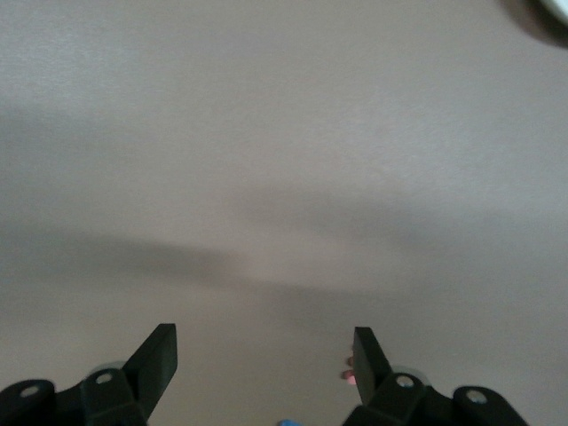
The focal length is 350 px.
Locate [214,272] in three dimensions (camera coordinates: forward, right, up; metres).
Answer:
(0.255, -0.054, -0.041)

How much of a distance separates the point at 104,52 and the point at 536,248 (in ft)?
1.196

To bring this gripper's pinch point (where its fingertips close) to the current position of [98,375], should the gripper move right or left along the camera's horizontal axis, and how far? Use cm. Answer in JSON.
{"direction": "left", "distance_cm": 5.3}

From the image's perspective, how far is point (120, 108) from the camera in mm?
222

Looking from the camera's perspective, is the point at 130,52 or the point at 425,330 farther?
the point at 425,330

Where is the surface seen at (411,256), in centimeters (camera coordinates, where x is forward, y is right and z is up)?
(27.8, 10.1, -3.3)

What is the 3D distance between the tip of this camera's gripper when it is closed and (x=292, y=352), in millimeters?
125

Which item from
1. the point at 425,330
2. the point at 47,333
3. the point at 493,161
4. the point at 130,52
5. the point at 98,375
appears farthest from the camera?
the point at 425,330

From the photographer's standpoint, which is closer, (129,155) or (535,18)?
(129,155)

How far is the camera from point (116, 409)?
0.093 meters

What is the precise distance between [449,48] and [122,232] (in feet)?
0.880

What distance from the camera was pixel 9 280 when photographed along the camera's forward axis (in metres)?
0.233

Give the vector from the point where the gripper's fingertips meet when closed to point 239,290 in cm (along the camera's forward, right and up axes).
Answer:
(9.6, -2.6, 0.6)

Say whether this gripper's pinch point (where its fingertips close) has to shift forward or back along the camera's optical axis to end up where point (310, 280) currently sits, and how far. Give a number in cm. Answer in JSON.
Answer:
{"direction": "forward", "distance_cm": 10.4}

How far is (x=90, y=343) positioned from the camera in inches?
9.89

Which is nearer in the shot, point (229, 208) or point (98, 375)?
point (98, 375)

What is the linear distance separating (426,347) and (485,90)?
0.216 meters

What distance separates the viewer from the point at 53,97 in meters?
0.214

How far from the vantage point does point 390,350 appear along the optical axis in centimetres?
29.3

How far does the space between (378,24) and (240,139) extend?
125 millimetres

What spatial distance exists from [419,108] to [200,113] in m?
0.158

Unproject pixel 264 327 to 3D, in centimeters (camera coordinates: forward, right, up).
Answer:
(27.0, -1.8, -8.7)

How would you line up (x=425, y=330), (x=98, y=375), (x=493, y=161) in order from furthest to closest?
(x=425, y=330) > (x=493, y=161) > (x=98, y=375)

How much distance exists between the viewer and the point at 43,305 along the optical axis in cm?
24.0

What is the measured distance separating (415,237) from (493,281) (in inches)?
3.45

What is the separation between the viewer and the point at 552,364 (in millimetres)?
326

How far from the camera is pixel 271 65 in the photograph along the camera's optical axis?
0.757ft
